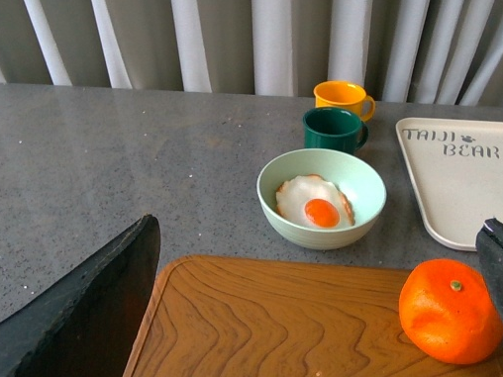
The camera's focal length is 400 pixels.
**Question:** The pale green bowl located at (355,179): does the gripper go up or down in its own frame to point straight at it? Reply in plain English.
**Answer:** In the gripper's frame, the vertical direction toward the pale green bowl located at (355,179) is down.

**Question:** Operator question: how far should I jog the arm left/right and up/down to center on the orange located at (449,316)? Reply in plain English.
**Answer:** Shift 10.8 centimetres to the right and 16.7 centimetres down.

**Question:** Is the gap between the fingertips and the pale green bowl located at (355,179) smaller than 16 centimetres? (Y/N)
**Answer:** N.

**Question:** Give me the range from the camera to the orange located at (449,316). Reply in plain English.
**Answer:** Maybe 27.0 centimetres.

